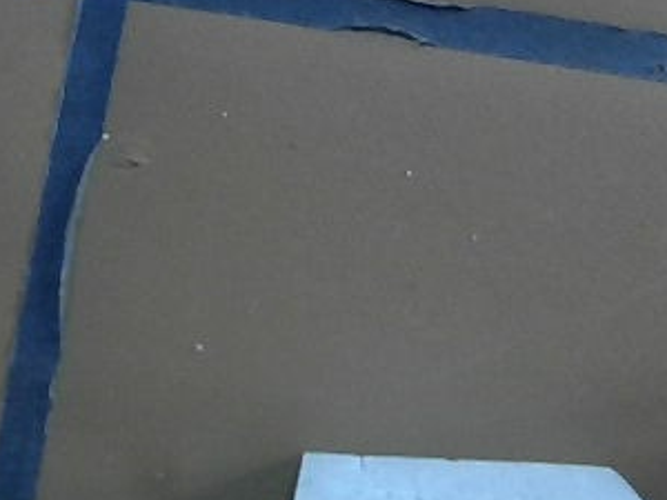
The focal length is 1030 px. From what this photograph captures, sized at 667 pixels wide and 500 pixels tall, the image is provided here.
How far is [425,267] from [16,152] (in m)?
0.085

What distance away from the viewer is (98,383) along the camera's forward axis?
209 mm

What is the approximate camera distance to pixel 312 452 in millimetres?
211

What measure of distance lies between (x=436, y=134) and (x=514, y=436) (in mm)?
63

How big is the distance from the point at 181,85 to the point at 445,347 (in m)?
0.076

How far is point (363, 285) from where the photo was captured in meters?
0.211

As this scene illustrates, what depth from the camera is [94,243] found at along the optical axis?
0.208 meters

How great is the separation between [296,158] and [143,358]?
5.0 centimetres

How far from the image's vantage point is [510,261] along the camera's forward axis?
210mm

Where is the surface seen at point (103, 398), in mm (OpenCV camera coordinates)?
(-45, 29, 209)

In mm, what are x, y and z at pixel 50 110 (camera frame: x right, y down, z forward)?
(-57, -28, 206)

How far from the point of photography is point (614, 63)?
0.682 feet

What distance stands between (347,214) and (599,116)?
5.6cm

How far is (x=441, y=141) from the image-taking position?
0.690 ft

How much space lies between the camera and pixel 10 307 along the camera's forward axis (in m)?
0.206

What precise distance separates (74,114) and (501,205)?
88 mm

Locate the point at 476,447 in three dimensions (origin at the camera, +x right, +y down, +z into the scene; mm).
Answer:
(29, 40, 211)

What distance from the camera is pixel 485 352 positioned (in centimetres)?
21.1
